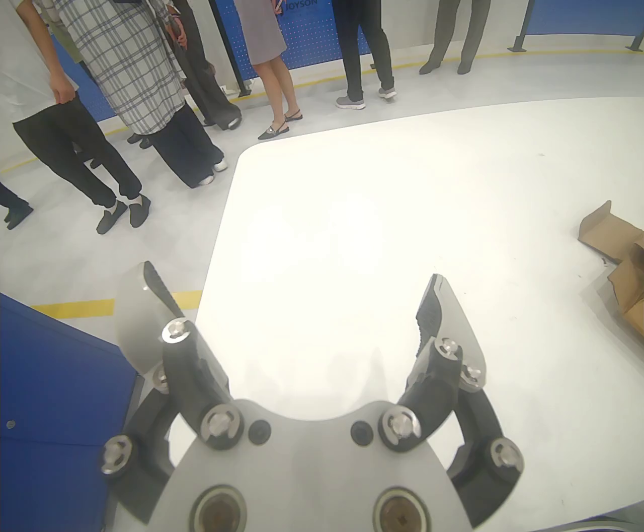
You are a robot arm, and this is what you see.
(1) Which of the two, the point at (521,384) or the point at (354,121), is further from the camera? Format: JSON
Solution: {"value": "point at (354,121)"}
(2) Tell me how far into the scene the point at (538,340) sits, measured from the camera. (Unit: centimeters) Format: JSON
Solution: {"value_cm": 21.1}
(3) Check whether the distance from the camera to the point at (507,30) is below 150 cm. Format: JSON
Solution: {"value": false}
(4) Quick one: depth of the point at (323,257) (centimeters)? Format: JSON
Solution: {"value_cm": 31.1}
